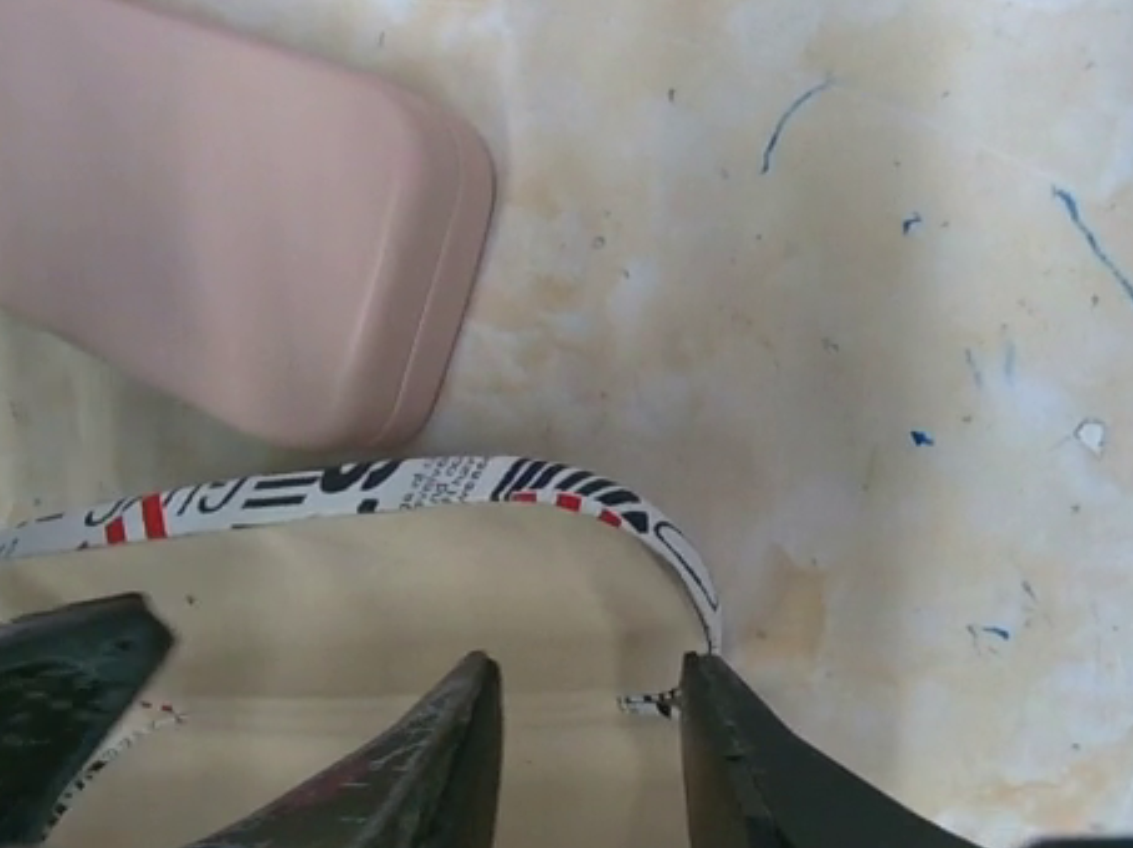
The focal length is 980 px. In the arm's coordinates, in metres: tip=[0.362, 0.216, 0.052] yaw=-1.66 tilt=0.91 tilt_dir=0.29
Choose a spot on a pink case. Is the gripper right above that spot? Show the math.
Pink case: pixel (240, 218)
Spot straight below the gripper: (660, 647)
Error right in the picture ≈ -0.075 m
Error up in the picture ≈ 0.077 m
Picture right, in the arm's axes = (cos(yaw), sin(yaw)) = (cos(-1.66), sin(-1.66)) = (-0.089, -0.996)
Picture up, in the arm's axes = (-sin(yaw), cos(yaw)) = (0.996, -0.089)
Move = error right × picture right + error up × picture up = -0.075 × (-0.089, -0.996) + 0.077 × (0.996, -0.089) = (0.083, 0.068) m
New position = tip + move = (0.362, 0.216) + (0.083, 0.068) = (0.445, 0.284) m
Length of the move = √(0.083² + 0.068²) = 0.107 m
Lined up (within 0.02 m)? 0.107 ≥ 0.02, so no
